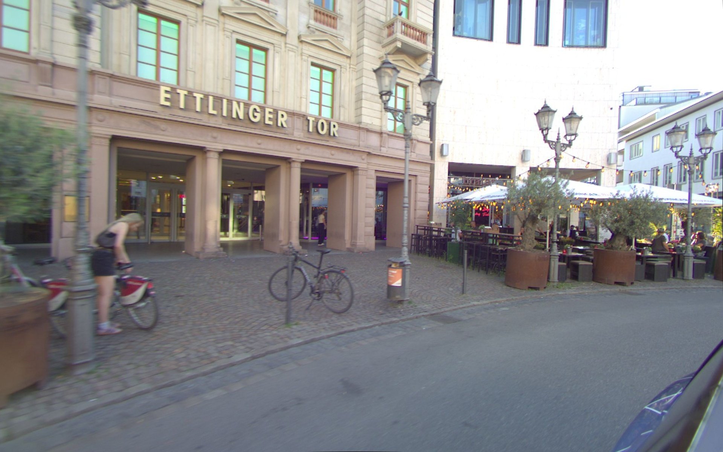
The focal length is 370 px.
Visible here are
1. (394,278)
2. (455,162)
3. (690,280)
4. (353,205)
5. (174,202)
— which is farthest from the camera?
(455,162)

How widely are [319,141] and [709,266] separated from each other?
42.5 feet

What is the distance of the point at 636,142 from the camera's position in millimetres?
41099

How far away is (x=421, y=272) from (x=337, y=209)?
6198 millimetres

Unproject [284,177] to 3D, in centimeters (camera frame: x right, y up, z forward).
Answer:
(-262, 153, 1351)

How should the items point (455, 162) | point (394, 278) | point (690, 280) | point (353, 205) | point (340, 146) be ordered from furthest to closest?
point (455, 162)
point (353, 205)
point (340, 146)
point (690, 280)
point (394, 278)

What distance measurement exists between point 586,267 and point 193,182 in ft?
39.3

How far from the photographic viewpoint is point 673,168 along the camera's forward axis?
34.4 m

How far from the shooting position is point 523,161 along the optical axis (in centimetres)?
1897

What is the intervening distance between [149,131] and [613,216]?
1282 cm

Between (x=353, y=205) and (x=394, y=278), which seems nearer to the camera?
(x=394, y=278)

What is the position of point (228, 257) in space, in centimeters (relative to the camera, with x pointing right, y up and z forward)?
(-406, -108, 1183)

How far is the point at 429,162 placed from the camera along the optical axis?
17392mm

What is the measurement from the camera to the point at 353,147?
47.6ft

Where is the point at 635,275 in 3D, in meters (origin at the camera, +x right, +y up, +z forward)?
(7.38, -1.37, 9.89)

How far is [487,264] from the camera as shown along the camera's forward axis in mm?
11556

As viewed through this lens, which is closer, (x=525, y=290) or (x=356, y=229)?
(x=525, y=290)

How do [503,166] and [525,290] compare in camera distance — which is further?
[503,166]

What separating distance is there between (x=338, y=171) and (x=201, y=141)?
18.8 feet

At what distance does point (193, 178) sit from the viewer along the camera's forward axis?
12.0 m

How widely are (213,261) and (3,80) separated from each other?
8297 millimetres

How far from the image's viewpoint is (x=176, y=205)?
17.3 metres

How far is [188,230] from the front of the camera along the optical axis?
12.5 metres
